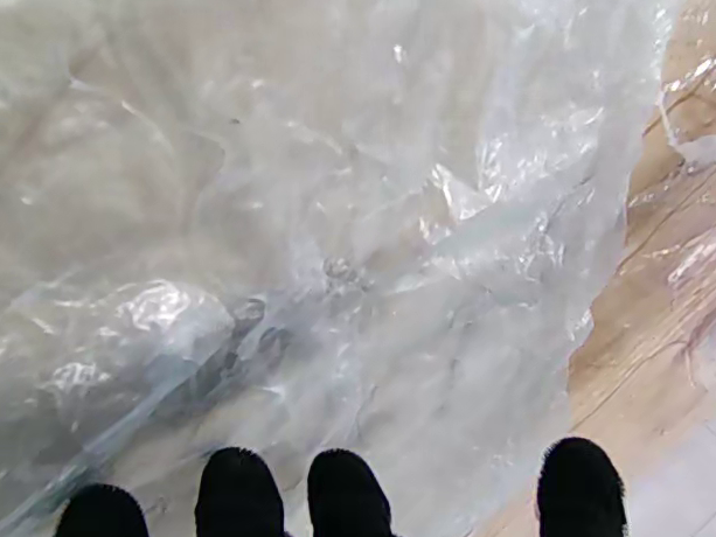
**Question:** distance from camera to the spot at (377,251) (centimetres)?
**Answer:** The depth is 14.4 cm.

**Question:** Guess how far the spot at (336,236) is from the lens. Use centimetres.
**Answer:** It's roughly 13.5 cm from the lens.

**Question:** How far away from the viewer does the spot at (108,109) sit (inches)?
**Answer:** Roughly 4.3 in.

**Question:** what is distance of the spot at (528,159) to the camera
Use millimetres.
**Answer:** 157 mm, roughly.

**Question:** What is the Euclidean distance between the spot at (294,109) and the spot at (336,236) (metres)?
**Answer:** Straight line: 0.030 m.

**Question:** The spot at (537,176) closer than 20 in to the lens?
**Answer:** Yes

